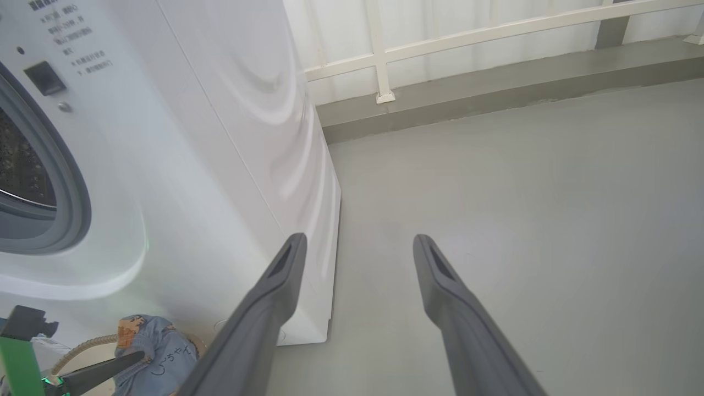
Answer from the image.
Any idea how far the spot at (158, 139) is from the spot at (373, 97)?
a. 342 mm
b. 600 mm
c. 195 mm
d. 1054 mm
d.
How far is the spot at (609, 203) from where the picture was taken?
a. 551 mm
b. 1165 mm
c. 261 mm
a.
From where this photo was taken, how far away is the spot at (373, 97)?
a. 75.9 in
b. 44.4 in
b.
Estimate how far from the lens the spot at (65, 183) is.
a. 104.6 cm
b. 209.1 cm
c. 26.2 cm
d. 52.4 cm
c.
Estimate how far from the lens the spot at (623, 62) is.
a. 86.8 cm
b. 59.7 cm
a.
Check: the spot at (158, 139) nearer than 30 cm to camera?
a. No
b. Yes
b.
